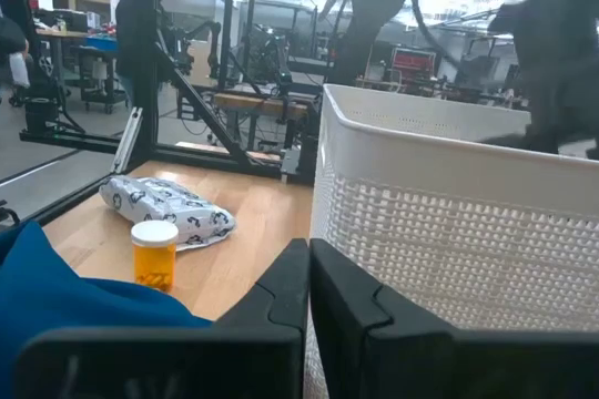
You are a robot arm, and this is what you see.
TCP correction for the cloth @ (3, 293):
left 5 inches, then down 1 inch
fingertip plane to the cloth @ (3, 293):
1 inch
